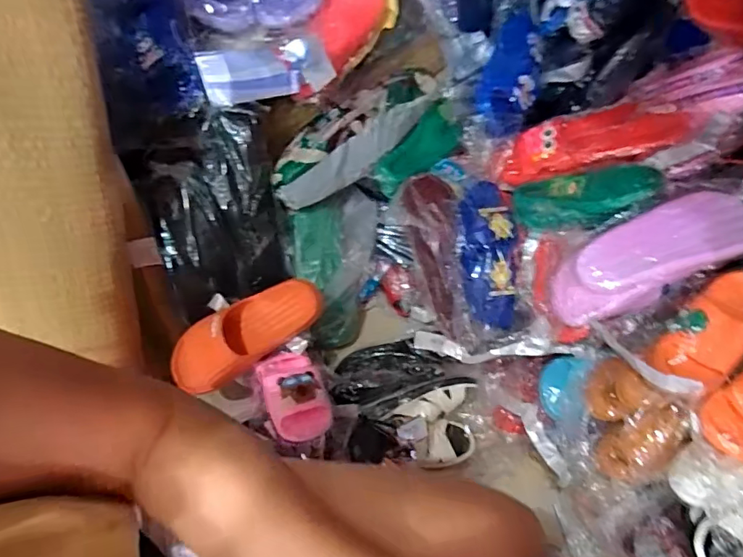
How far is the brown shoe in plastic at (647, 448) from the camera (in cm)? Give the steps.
Opposite edges: (596, 468), (689, 422)
Actual size parallel to the image plane ≈ 14.1 cm
Apparent size = √((689 - 596)² + (468 - 422)²) = 104 px
Focal length ≈ 480 px
Distance from the camera = focal length × actual size / apparent size = 480 × 14.1 / 104 = 65.1 cm
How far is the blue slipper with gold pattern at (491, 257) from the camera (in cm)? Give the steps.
Opposite edges: (489, 182), (484, 330)
Actual size parallel to the image plane ≈ 23.0 cm
Apparent size = √((489 - 484)² + (330 - 182)²) = 148 px
Distance from the camera = focal length × actual size / apparent size = 480 × 23.0 / 148 = 74.6 cm
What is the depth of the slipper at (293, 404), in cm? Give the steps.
Opposite edges: (280, 352), (310, 444)
Actual size parallel to the image plane ≈ 14.6 cm
Apparent size = √((310 - 280)² + (444 - 352)²) = 97 px
Distance from the camera = focal length × actual size / apparent size = 480 × 14.6 / 97 = 72.2 cm
